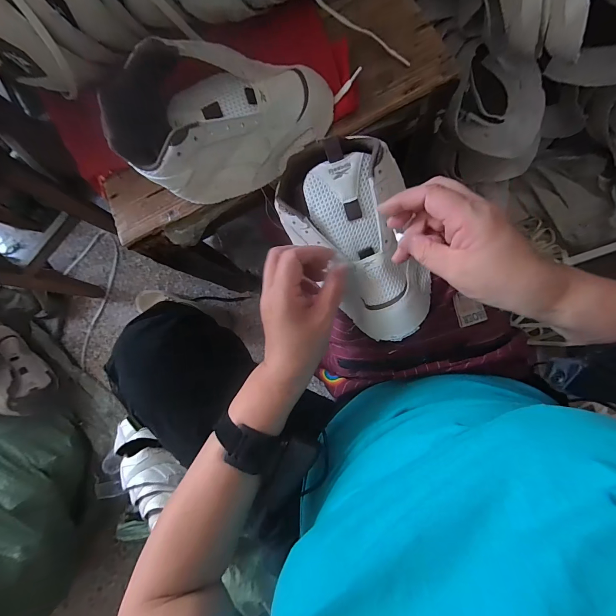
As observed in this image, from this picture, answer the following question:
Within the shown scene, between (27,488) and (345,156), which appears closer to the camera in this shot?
(345,156)

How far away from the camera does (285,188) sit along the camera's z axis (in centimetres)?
35.0

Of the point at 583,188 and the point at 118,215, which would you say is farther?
the point at 583,188

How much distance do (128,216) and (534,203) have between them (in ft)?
2.56

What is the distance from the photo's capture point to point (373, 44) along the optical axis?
0.36 meters

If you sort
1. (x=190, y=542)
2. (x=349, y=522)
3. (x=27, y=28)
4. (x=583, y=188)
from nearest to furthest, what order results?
(x=349, y=522) → (x=190, y=542) → (x=27, y=28) → (x=583, y=188)

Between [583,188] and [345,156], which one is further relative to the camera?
[583,188]

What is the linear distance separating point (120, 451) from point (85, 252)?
55.3 cm

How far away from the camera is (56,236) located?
0.65 m

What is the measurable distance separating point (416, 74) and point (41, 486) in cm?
100.3

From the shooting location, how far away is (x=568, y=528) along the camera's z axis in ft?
0.50

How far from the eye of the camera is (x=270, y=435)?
0.30 meters

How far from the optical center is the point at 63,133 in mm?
403

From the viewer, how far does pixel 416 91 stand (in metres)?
0.35

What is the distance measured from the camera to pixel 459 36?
424 mm

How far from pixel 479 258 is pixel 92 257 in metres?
1.00

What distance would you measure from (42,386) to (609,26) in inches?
49.76

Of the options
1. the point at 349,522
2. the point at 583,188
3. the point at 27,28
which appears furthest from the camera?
the point at 583,188

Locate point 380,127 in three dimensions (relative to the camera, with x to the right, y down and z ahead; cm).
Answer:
(8.3, -20.6, 37.1)

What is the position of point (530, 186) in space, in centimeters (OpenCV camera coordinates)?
(47.7, -26.0, 69.4)

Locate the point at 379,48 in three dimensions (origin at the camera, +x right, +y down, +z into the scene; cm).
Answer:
(7.8, -28.4, 35.5)

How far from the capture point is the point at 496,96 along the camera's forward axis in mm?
528

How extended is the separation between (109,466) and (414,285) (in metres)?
0.88
